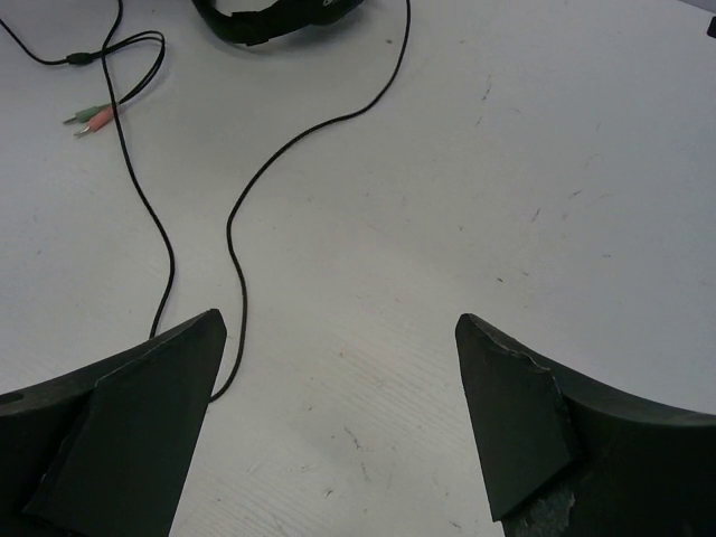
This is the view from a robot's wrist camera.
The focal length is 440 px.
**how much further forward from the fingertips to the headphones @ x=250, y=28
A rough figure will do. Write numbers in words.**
Thirty-five centimetres

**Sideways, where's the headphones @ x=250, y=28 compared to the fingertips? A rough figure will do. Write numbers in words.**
Left: ten centimetres

